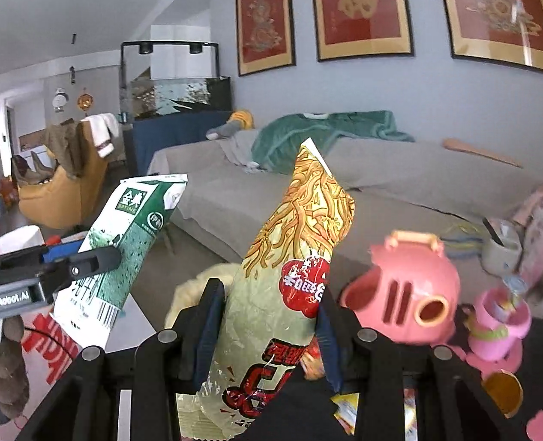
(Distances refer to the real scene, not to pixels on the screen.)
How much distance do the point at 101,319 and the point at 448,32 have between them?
1.673 meters

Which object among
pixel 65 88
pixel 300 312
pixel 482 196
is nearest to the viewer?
pixel 300 312

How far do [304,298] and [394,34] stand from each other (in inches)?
64.49

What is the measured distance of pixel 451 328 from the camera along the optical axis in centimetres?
37.8

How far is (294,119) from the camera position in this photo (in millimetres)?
1702

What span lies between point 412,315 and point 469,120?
4.034 ft

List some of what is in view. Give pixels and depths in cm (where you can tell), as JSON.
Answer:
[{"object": "snack bag", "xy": [289, 282], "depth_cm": 9.6}, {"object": "table", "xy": [542, 359]}]

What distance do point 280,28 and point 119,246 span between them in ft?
6.947

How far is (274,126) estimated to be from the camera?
1.754 meters

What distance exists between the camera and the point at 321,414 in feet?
0.912

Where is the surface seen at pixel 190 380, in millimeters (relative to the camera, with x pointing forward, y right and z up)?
(65, -24, -48)

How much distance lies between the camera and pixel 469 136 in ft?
3.373

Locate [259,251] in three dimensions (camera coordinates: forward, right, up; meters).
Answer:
(0.109, -0.005, -0.013)

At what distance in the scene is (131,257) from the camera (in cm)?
19.1

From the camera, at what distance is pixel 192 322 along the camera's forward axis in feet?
0.291

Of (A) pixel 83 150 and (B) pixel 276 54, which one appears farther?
(B) pixel 276 54

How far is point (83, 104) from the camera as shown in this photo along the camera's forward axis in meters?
3.996

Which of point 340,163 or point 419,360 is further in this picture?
point 340,163
